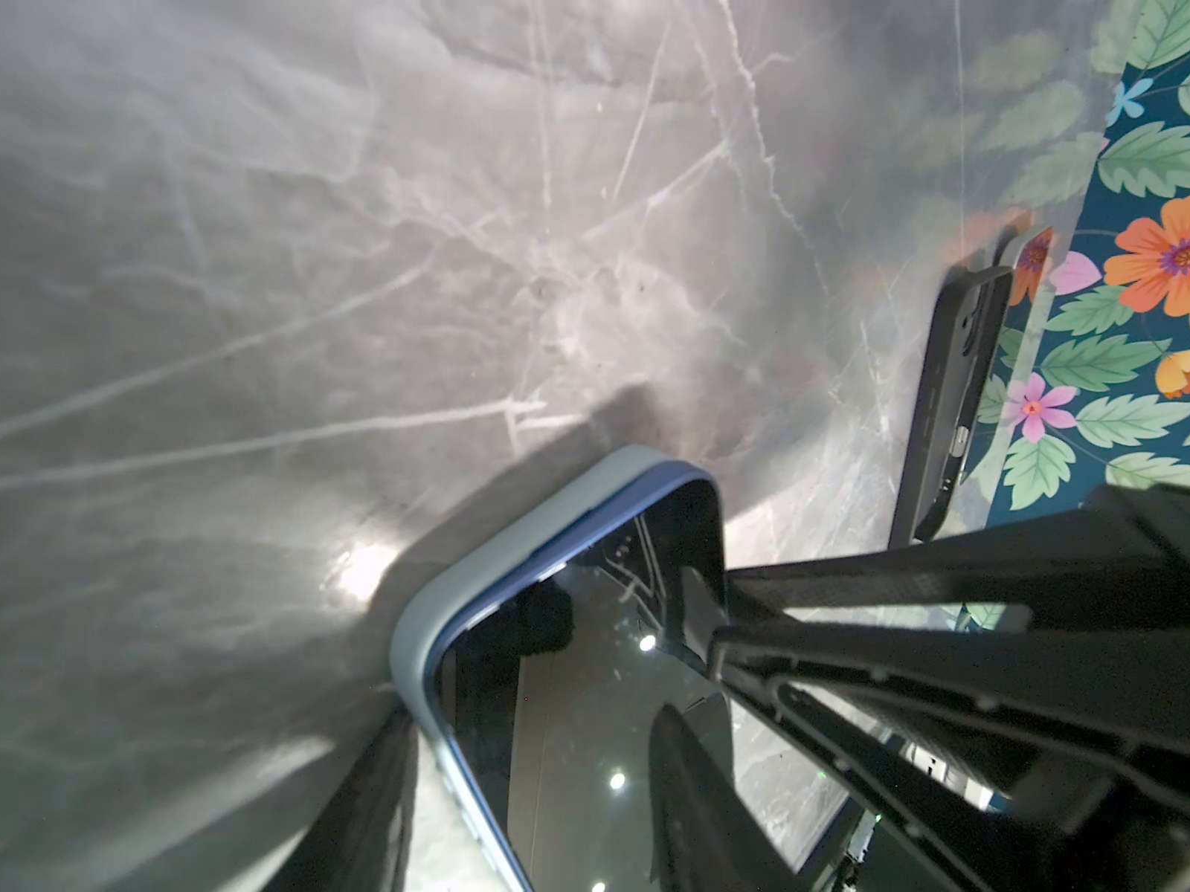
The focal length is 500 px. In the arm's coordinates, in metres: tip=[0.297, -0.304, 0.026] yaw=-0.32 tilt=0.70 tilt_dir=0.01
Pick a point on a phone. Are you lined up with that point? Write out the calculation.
Phone: pixel (553, 639)
Spot straight below the gripper: (512, 717)
Offset right in the picture ≈ 0.010 m
Offset up in the picture ≈ 0.012 m
Picture right, in the arm's axes = (cos(yaw), sin(yaw)) = (cos(-0.32), sin(-0.32)) = (0.949, -0.315)
Picture up, in the arm's axes = (-sin(yaw), cos(yaw)) = (0.315, 0.949)
Move = offset right × picture right + offset up × picture up = 0.010 × (0.949, -0.315) + 0.012 × (0.315, 0.949) = (0.013, 0.008) m
Goal = tip + move = (0.297, -0.304) + (0.013, 0.008) = (0.310, -0.296) m
Distance to move = √(0.013² + 0.008²) = 0.015 m
Lined up (within 0.02 m)? 0.015 < 0.02, so yes
